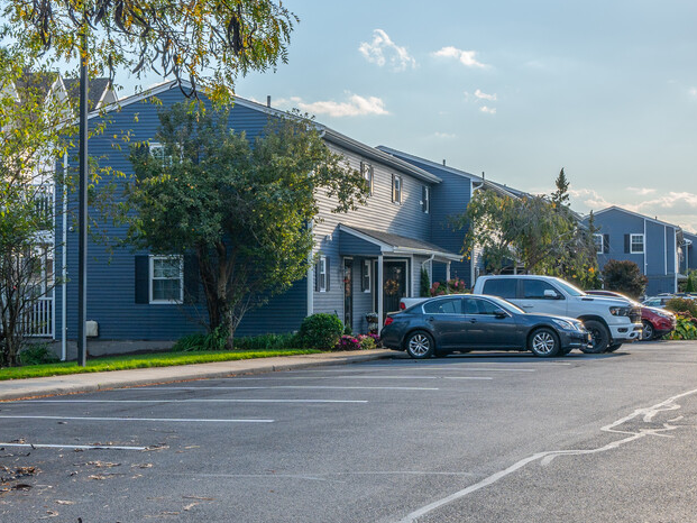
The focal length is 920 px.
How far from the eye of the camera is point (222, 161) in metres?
24.8

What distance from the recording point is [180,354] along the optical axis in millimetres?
25241

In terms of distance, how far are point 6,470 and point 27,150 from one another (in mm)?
12520

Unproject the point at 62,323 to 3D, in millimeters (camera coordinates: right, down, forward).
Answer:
(-8527, 1876, 28713)

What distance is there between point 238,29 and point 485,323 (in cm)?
1367

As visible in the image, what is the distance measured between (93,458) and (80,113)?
1197cm

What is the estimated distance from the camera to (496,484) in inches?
300

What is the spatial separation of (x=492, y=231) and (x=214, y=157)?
13.9 metres

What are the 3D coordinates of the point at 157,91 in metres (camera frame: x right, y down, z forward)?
(-5.70, -5.13, 28.57)

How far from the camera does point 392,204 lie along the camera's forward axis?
34088 millimetres

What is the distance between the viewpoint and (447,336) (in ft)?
74.9

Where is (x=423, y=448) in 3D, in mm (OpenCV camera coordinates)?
(773, 1915, 9388)

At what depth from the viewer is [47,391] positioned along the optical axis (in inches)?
636

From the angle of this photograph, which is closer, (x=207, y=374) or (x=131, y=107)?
(x=207, y=374)

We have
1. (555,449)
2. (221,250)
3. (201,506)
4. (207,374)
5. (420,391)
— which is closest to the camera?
(201,506)

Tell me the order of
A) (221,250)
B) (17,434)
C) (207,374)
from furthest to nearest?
1. (221,250)
2. (207,374)
3. (17,434)

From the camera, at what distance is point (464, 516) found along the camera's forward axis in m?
6.57

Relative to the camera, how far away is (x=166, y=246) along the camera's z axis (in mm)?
24982

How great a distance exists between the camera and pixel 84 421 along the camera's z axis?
40.2ft

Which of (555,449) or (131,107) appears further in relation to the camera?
(131,107)

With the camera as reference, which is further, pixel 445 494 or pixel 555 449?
pixel 555 449

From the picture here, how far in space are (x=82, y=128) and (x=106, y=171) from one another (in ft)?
16.8

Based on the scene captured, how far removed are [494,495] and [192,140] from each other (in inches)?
779
